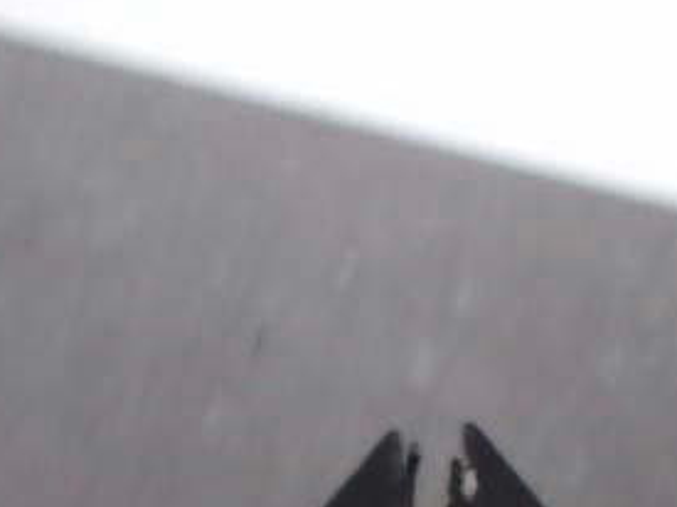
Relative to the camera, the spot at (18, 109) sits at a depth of 0.68 m.
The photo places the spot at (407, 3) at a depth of 0.72 m.
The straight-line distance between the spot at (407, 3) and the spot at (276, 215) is 0.19 m.
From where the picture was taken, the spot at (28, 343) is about 0.48 m away.
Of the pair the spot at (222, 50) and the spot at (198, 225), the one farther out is the spot at (222, 50).
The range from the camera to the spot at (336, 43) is 0.74 m.
